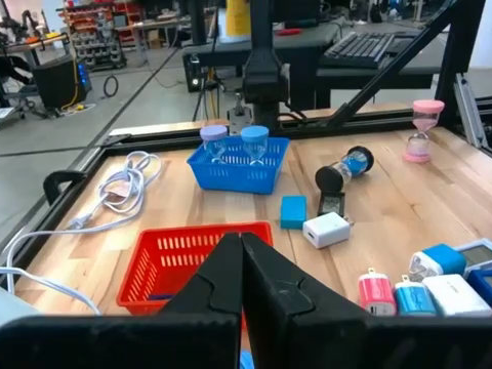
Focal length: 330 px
the white adapter at (326, 230) range from camera: 41.3 centimetres
estimated width of the white adapter at (326, 230): 3.9 centimetres
the white adapter at (326, 230) real-world length: 5.6 centimetres
